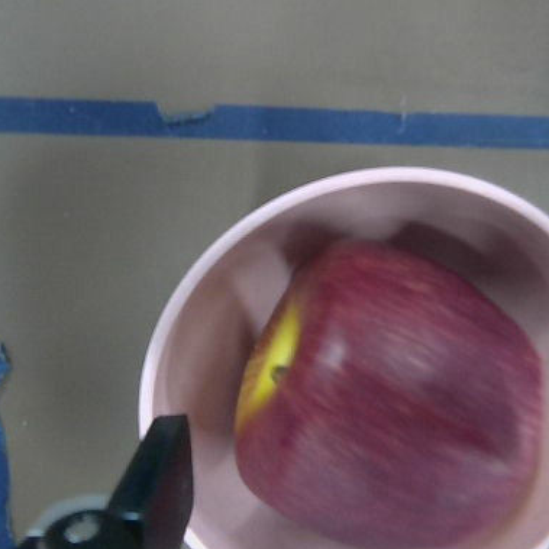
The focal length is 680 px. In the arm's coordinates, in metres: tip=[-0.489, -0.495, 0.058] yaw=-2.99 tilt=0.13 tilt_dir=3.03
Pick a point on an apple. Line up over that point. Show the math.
Apple: pixel (387, 413)
Spot straight below the gripper: (374, 425)
Offset right in the picture ≈ 0.003 m
Offset up in the picture ≈ 0.003 m
Picture right, in the arm's axes = (cos(yaw), sin(yaw)) = (cos(-2.99), sin(-2.99)) = (-0.989, -0.151)
Picture up, in the arm's axes = (-sin(yaw), cos(yaw)) = (0.151, -0.989)
Move = offset right · picture right + offset up · picture up = 0.003 · (-0.989, -0.151) + 0.003 · (0.151, -0.989) = (-0.003, -0.003) m
New position = tip + move = (-0.489, -0.495) + (-0.003, -0.003) = (-0.492, -0.498) m
Length of the move = √((-0.003)² + (-0.003)²) = 0.004 m
Already lined up (within 0.02 m)? 0.004 < 0.02, so yes
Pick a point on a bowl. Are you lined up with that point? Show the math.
Bowl: pixel (461, 222)
Spot straight below the gripper: (374, 425)
Offset right in the picture ≈ 0.032 m
Offset up in the picture ≈ 0.043 m
Picture right, in the arm's axes = (cos(yaw), sin(yaw)) = (cos(-2.99), sin(-2.99)) = (-0.989, -0.151)
Picture up, in the arm's axes = (-sin(yaw), cos(yaw)) = (0.151, -0.989)
Move = offset right · picture right + offset up · picture up = 0.032 · (-0.989, -0.151) + 0.043 · (0.151, -0.989) = (-0.025, -0.047) m
New position = tip + move = (-0.489, -0.495) + (-0.025, -0.047) = (-0.514, -0.542) m
Length of the move = √((-0.025)² + (-0.047)²) = 0.053 m
Lined up (within 0.02 m)? 0.053 ≥ 0.02, so no
